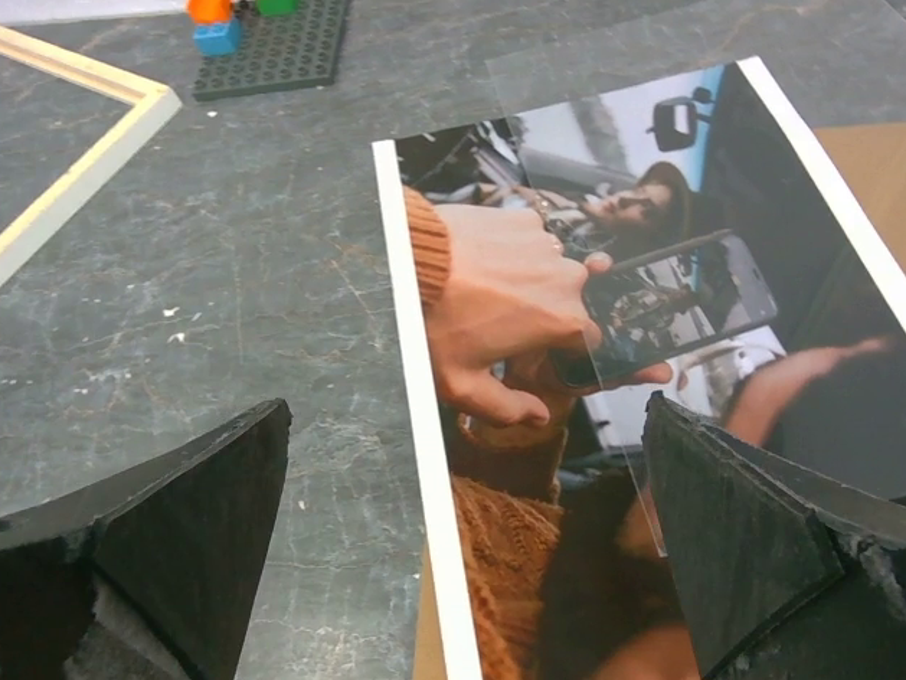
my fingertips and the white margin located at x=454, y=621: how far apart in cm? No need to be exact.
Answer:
About 20 cm
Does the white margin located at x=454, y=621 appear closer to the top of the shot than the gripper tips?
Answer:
No
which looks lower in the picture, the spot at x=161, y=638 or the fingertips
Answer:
The spot at x=161, y=638
